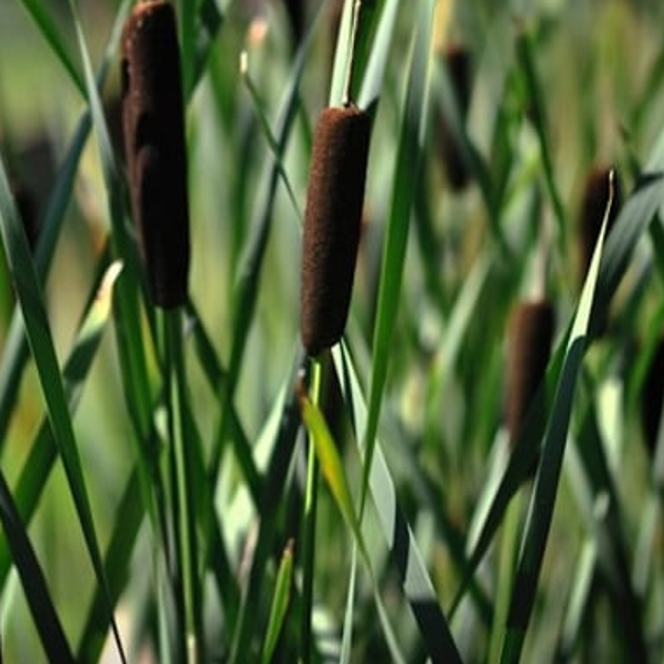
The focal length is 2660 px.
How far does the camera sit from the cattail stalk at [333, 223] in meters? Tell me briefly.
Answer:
About 1.43 m from the camera.
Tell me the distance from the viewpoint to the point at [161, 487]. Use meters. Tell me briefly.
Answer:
Its depth is about 1.65 m.
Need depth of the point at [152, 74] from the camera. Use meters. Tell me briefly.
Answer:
The camera is 1.49 m from the point at [152, 74].
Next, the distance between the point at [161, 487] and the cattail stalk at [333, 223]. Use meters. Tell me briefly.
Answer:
Somewhere around 0.29 m.
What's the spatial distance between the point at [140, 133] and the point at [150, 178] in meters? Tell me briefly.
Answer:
The distance is about 0.03 m.
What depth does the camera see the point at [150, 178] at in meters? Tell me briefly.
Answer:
Its depth is about 1.51 m.
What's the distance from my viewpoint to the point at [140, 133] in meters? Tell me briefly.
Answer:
Roughly 1.50 m.
